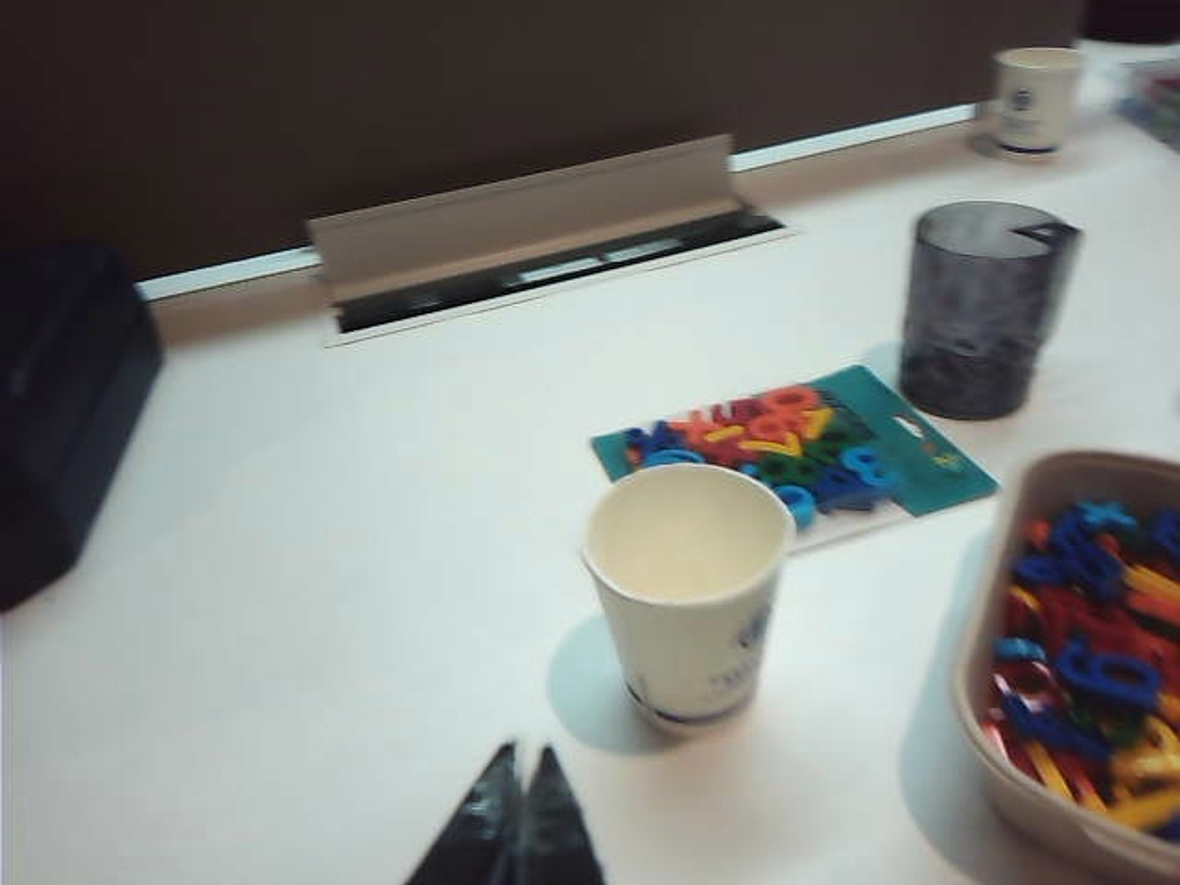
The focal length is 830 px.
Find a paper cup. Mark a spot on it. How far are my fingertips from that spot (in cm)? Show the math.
Where the fingertips would meet: pixel (524, 780), depth ≈ 9.5 cm
Paper cup: pixel (686, 539), depth ≈ 32.9 cm
Ahead = object depth - fingertip depth = 32.9 - 9.5 = 23.4 cm
Right of the fingertips ≈ 4.1 cm
Down from the fingertips ≈ -0.1 cm
Distance = √(ahead² + right² + down²) = √(23.4² + 4.1² + (-0.1)²) = 23.8 cm
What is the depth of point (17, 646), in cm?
39.5
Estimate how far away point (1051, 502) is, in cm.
37.0
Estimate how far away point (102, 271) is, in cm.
52.9
